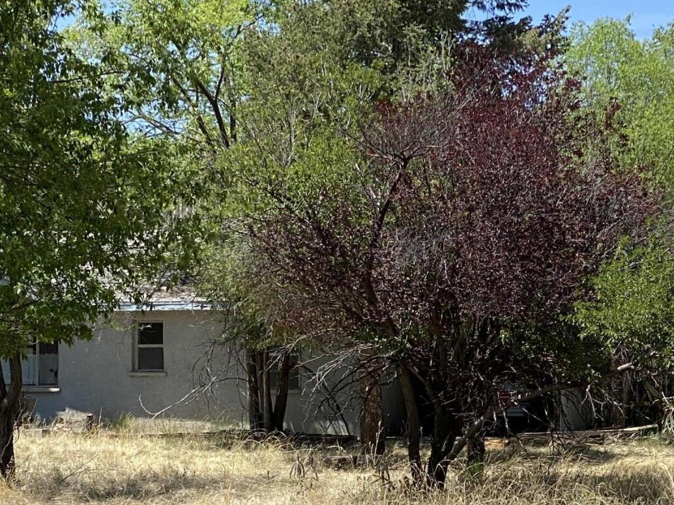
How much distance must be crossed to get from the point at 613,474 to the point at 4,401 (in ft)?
26.2

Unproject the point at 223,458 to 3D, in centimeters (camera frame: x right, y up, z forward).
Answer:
(-178, -324, 1888)

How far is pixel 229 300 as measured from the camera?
19007mm

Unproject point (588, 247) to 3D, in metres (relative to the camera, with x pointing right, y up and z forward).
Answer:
(2.69, 0.05, 12.68)

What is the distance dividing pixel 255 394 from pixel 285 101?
863 centimetres

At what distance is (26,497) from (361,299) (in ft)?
16.8

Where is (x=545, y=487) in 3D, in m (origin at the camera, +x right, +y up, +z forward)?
(2.31, -2.60, 13.09)

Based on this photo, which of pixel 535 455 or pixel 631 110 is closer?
pixel 535 455

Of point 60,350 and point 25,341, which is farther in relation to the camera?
point 60,350

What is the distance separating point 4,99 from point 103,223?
1051mm

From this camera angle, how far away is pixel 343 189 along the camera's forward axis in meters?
12.7

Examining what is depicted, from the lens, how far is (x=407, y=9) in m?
22.3

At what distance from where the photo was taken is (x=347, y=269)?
12.7 metres

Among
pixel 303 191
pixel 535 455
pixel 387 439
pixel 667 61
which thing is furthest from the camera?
pixel 667 61

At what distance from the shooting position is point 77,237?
8.20m

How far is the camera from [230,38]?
27.1m

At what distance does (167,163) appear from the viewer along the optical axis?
369 inches

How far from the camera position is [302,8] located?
2187 centimetres

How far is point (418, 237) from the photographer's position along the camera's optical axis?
12554 mm

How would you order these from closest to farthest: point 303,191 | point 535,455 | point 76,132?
point 76,132 → point 303,191 → point 535,455

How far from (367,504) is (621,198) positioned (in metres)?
4.33

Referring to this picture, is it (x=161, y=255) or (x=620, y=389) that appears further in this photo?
(x=620, y=389)

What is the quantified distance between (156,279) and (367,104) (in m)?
3.50
